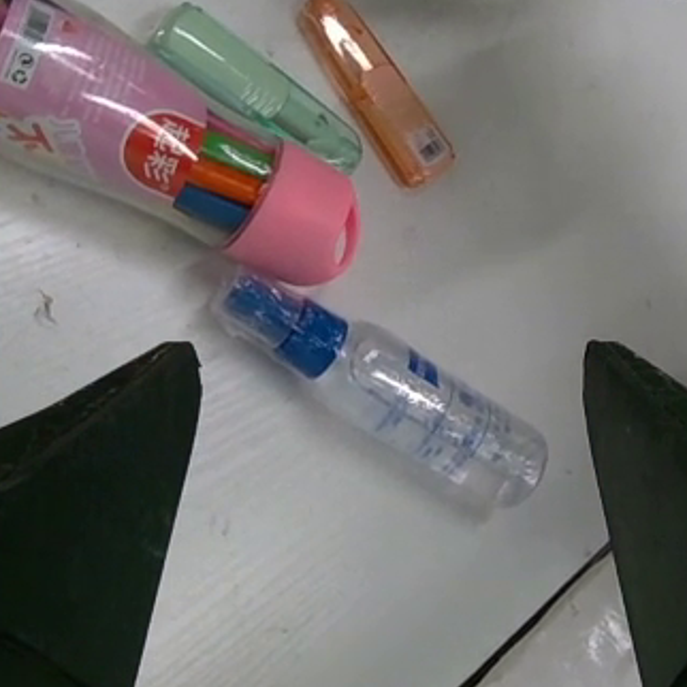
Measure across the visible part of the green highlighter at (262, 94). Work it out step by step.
Actual size ≈ 8.4 cm
Edge pixels: (165, 22), (356, 165)
Size in the image = √((356 − 165)² + (165 − 22)²) = 239 px
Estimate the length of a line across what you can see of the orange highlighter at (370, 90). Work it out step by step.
Actual size ≈ 2.4 cm
Edge pixels: (349, 104), (399, 71)
Size in the image = √((399 − 349)² + (104 − 71)²) = 60 px
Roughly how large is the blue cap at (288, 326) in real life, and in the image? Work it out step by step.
Actual size ≈ 4.3 cm
Edge pixels: (224, 288), (338, 356)
Size in the image = √((338 − 224)² + (356 − 288)²) = 133 px
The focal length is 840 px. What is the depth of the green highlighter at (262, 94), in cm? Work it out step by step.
Distance from the camera = focal length × actual size / size in the image = 840 × 8.4 / 239 = 29.5 cm
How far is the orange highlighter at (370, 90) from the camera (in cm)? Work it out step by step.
Distance from the camera = focal length × actual size / size in the image = 840 × 2.4 / 60 = 33.6 cm
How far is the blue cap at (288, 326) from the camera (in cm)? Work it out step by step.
Distance from the camera = focal length × actual size / size in the image = 840 × 4.3 / 133 = 27.2 cm
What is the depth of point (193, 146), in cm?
24.9
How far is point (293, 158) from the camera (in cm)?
26.7
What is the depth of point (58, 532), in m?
0.093
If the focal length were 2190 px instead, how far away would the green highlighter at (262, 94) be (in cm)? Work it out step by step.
Distance from the camera = focal length × actual size / size in the image = 2190 × 8.4 / 239 = 77.0 cm
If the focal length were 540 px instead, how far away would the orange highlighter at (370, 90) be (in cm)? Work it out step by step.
Distance from the camera = focal length × actual size / size in the image = 540 × 2.4 / 60 = 21.6 cm
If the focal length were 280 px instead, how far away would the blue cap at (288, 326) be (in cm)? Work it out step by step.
Distance from the camera = focal length × actual size / size in the image = 280 × 4.3 / 133 = 9.1 cm
